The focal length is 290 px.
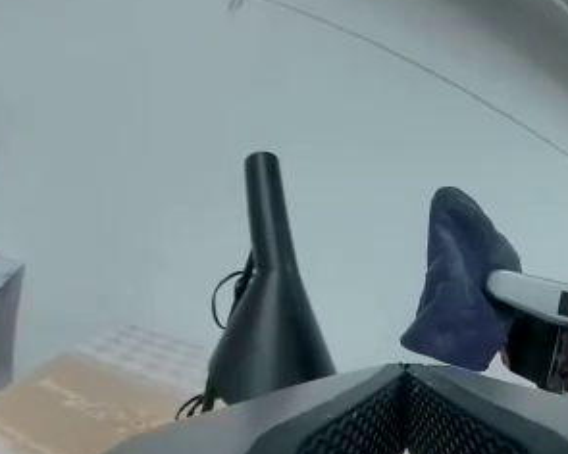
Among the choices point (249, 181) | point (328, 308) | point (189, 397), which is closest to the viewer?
point (249, 181)

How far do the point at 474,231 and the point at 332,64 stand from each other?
119.4 cm

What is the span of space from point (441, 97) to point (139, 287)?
4.910 ft

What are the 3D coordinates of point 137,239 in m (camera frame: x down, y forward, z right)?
(0.045, 1.111, -0.537)

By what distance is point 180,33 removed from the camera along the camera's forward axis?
46.10 inches

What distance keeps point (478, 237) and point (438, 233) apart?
36mm

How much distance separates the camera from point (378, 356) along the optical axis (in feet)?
3.52

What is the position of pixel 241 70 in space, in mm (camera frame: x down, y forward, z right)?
(-627, 1160, -204)

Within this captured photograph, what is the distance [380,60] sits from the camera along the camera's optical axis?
1168 millimetres

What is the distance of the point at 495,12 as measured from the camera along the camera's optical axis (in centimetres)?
120.5

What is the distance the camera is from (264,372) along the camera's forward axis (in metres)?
0.27

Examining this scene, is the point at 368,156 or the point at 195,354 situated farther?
the point at 368,156

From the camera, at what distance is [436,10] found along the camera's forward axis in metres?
1.20

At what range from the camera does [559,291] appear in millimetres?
146

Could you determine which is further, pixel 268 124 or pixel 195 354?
pixel 268 124

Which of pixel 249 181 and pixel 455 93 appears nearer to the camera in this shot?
pixel 249 181

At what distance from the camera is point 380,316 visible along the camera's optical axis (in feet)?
3.56

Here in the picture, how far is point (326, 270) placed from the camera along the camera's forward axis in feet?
3.61

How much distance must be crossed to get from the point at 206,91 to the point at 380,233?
89.1cm

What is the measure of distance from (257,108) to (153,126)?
40.5 centimetres

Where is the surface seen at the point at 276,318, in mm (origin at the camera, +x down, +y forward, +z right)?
(89, 291, -10)

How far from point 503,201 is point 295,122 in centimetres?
104.4

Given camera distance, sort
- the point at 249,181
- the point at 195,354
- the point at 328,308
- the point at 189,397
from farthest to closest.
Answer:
1. the point at 328,308
2. the point at 195,354
3. the point at 189,397
4. the point at 249,181
